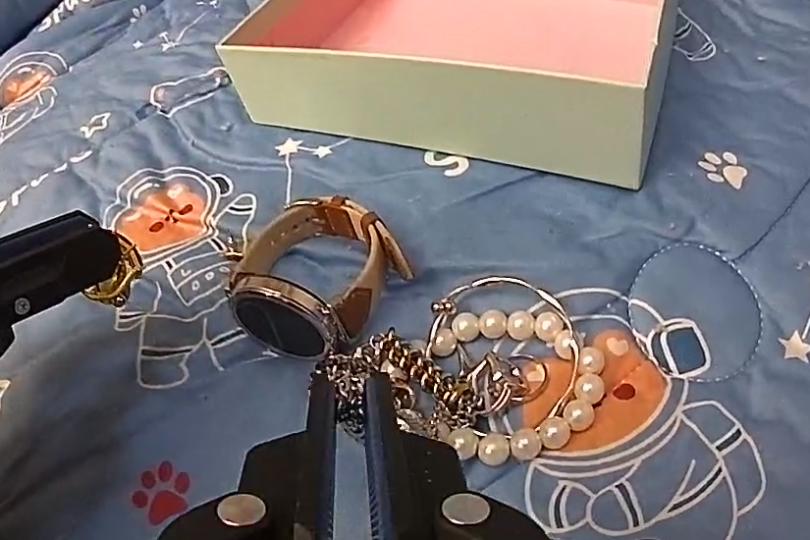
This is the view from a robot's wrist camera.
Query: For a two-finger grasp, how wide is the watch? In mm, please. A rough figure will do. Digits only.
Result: 62
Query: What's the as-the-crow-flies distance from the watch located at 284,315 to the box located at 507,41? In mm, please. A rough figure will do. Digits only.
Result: 198
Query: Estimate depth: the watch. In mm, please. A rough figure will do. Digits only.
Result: 201
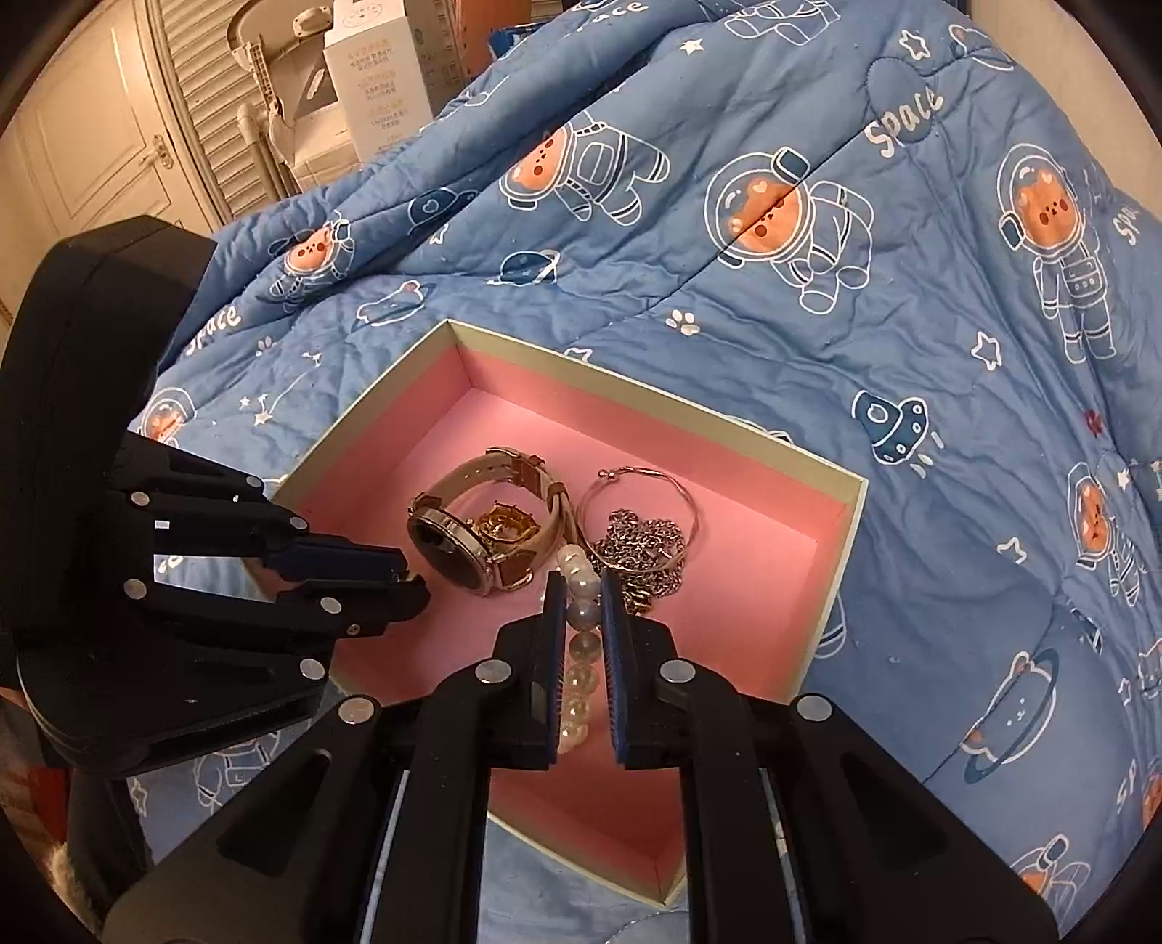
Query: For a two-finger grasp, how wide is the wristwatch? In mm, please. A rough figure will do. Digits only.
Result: 62
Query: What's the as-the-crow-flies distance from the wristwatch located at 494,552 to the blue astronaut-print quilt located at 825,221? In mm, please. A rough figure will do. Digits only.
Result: 241
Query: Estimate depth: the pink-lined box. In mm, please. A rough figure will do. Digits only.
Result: 171
